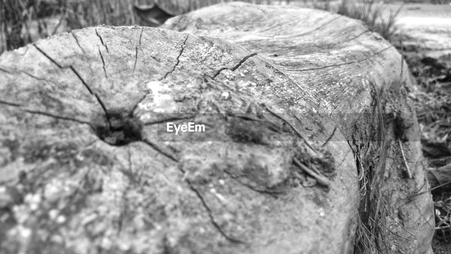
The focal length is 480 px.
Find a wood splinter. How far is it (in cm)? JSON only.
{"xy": [313, 174], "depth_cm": 47.0}
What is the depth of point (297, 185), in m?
0.461
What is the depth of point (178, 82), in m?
0.486
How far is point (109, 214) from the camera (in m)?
0.408
